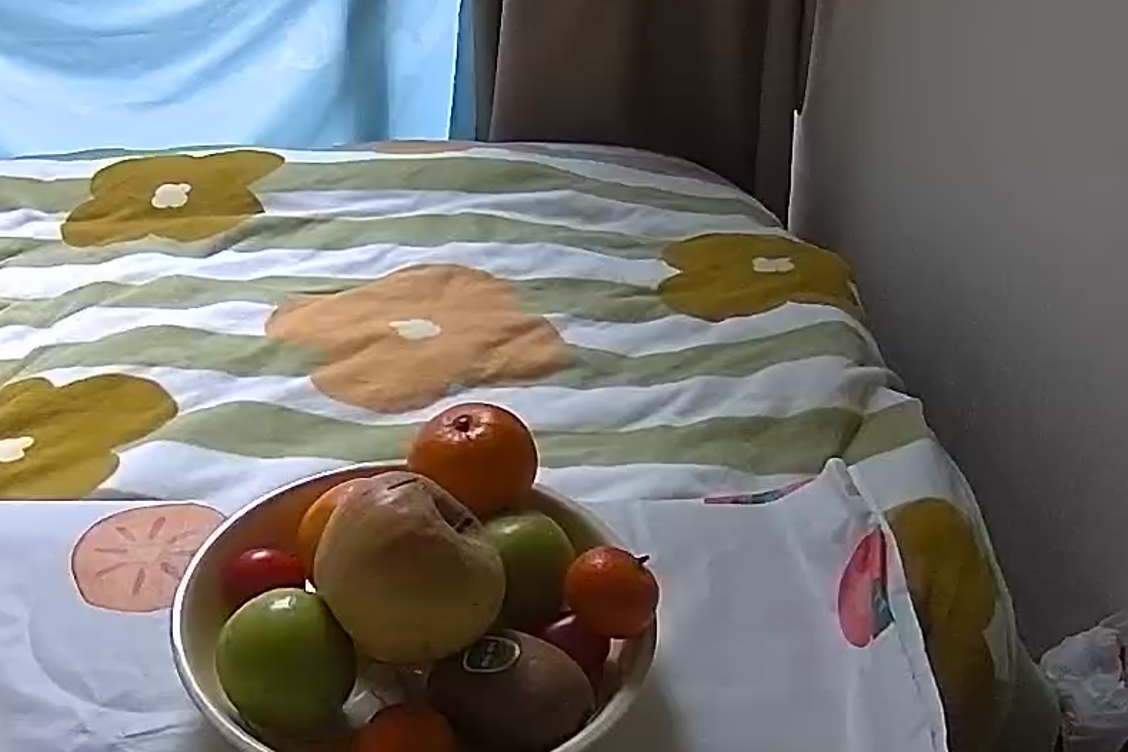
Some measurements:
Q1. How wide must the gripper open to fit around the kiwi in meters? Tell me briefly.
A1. 0.05 m or so.

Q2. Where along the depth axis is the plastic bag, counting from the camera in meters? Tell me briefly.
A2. Around 0.79 m.

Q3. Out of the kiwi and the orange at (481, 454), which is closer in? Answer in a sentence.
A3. Pretty sure it's the kiwi.

